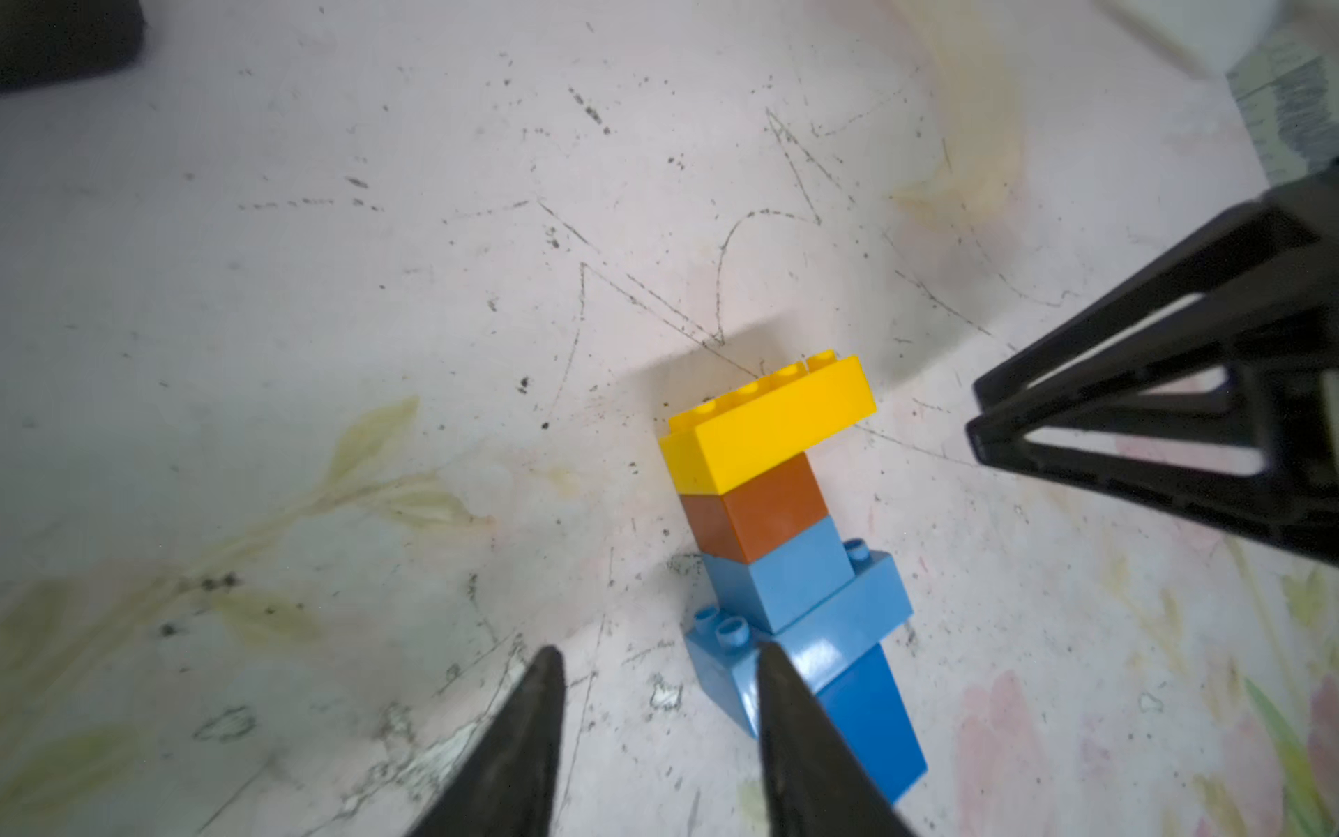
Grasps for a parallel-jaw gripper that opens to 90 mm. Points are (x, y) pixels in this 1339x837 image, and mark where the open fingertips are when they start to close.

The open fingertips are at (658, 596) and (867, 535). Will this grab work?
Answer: Yes

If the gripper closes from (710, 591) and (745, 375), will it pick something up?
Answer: No

